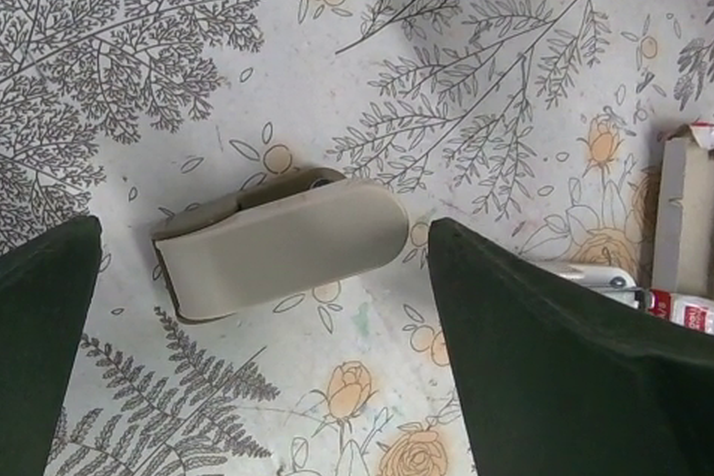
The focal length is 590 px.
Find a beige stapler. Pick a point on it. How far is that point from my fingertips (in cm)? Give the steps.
Where the fingertips would meet: at (261, 229), depth ≈ 14.9 cm
Beige stapler: at (307, 229), depth ≈ 14.5 cm
Forward = object depth − fingertip depth = 14.5 − 14.9 = -0.4 cm
Right of the fingertips ≈ 1.2 cm
Down from the fingertips ≈ 0.0 cm
Total distance = √(forward² + right² + down²) = √((-0.4)² + 1.2² + 0.0²) = 1.3 cm
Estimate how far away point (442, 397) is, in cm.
20.6
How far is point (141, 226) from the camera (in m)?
0.172
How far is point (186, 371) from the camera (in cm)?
17.6
